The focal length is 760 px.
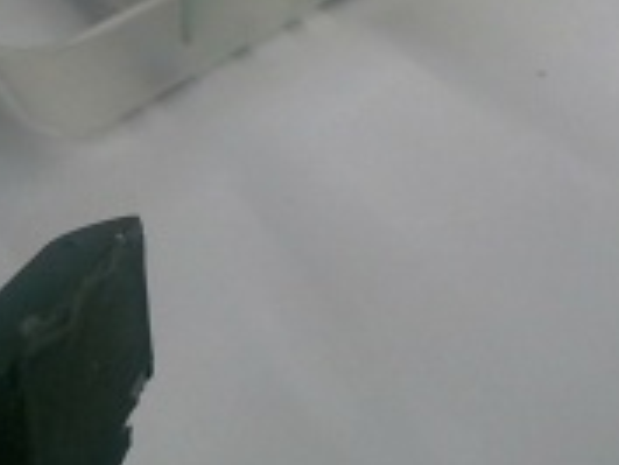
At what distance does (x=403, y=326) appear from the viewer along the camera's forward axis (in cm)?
22.7

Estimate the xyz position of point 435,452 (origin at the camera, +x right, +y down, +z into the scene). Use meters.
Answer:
(0.034, 0.060, 0.205)

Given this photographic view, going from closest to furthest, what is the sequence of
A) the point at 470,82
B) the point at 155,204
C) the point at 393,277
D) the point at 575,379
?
the point at 575,379 → the point at 393,277 → the point at 155,204 → the point at 470,82

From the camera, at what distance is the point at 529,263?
0.236 m

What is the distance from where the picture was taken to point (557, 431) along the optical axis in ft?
0.675

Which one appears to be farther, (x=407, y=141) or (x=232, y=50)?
(x=232, y=50)

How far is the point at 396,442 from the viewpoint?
208 mm

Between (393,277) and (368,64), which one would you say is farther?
(368,64)

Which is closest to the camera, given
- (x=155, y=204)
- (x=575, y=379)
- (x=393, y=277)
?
(x=575, y=379)

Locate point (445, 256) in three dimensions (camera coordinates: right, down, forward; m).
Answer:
(0.044, 0.008, 0.240)

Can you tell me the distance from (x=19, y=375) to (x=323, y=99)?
227 mm

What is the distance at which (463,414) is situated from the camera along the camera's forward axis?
210 millimetres

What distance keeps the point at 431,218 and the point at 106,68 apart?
119 millimetres

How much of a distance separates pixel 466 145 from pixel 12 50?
15.0 cm

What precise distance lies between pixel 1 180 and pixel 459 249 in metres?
0.161

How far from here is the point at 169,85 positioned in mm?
283

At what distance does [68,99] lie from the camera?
0.844ft

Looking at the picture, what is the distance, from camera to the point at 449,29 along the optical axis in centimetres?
29.9

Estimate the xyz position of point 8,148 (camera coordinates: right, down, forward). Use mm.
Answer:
(-108, -30, 280)

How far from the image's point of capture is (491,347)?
22.1cm

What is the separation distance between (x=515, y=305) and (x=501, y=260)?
0.65 inches

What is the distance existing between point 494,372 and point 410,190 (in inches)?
2.73

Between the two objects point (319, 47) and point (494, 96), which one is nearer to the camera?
point (494, 96)
